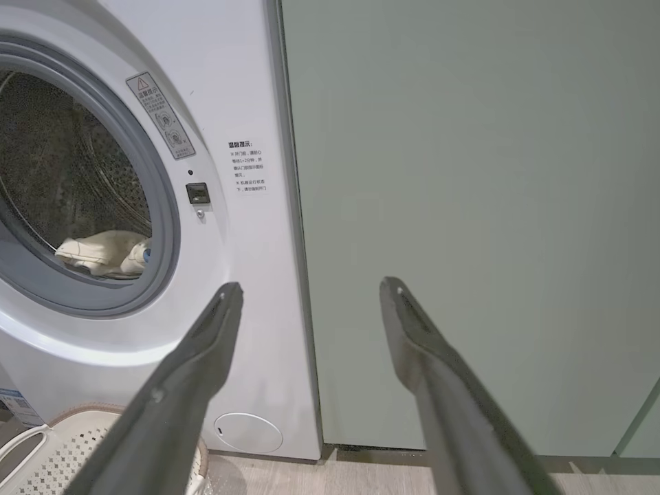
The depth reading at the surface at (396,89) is 27.3 centimeters.
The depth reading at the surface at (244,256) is 36.1 centimeters.
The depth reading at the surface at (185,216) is 36.5 centimeters.
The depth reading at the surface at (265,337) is 41.8 centimeters.
